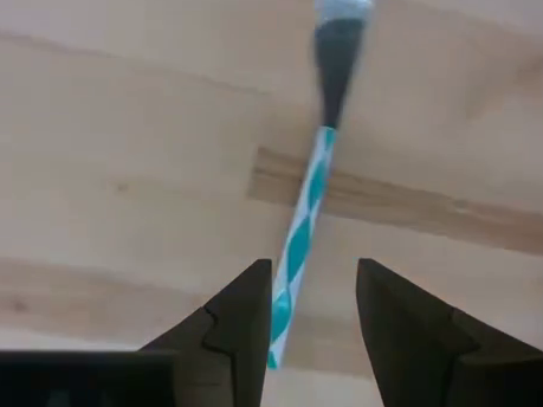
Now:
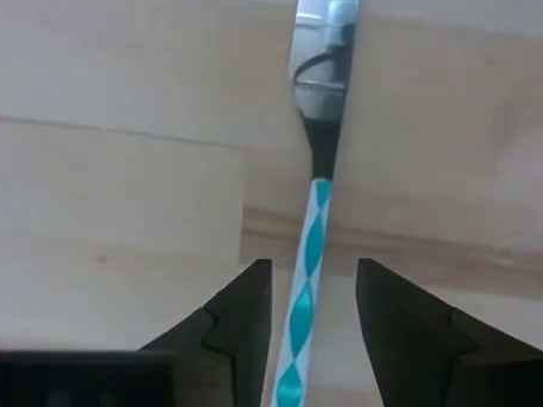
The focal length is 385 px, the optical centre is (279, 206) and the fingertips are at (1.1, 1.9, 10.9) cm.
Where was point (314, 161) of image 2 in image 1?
[323, 111]
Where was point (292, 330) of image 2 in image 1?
[290, 256]
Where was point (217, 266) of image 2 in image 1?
[226, 201]
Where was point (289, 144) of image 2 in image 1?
[304, 93]
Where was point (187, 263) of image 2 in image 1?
[199, 195]
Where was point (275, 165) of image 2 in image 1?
[289, 111]
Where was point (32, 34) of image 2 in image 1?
out of view
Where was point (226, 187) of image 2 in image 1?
[244, 128]
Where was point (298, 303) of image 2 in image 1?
[298, 233]
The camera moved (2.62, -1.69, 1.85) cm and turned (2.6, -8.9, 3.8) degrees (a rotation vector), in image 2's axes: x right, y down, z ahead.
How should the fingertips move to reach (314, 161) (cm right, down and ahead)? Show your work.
Match in image 1: (323, 111)
Lens distortion: small
Corrected for the turn = (323, 111) rotated by (-2.6, 8.9, -3.8) degrees = (378, 122)
Parallax in x = 378 - 314 = 64 px
Pixels from centre = 378 - 279 = 99 px
Depth = (focal length * move right - pixels from centre * move ahead) / parallax = (385 * 2.62 - 99 * 1.85) / 64 = (1008.7 - 183.15) / 64 = 825.55 / 64 = 12.9 cm
Right of the camera = (x - centre x) * depth / focal length = (314 - 279) * 12.9 / 385 = 1.2 cm
Down from the camera = (y - centre y) * depth / focal length = (161 - 206) * 12.9 / 385 = -1.5 cm
From the fingertips = (right, down, depth) - fingertips = (1.2, -1.5, 12.9) - (1.1, 1.9, 10.9) = (0.1, -3.4, 2.0) cm
Between the fingers? no
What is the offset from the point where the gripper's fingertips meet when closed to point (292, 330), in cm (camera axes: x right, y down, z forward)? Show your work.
Match in image 1: (290, 256)
Lens distortion: small
Corrected for the turn = (290, 256) rotated by (-2.6, 8.9, -3.8) degrees = (355, 272)
Parallax in x = 355 - 292 = 63 px
Pixels from centre = 355 - 279 = 76 px
Depth = (focal length * move right - pixels from centre * move ahead) / parallax = (385 * 2.62 - 76 * 1.85) / 63 = (1008.7 - 140.6) / 63 = 868.1 / 63 = 13.8 cm
Right of the camera = (x - centre x) * depth / focal length = (292 - 279) * 13.8 / 385 = 0.5 cm
Down from the camera = (y - centre y) * depth / focal length = (330 - 206) * 13.8 / 385 = 4.4 cm
From the fingertips = (right, down, depth) - fingertips = (0.5, 4.4, 13.8) - (1.1, 1.9, 10.9) = (-0.6, 2.5, 2.9) cm
Between the fingers? no
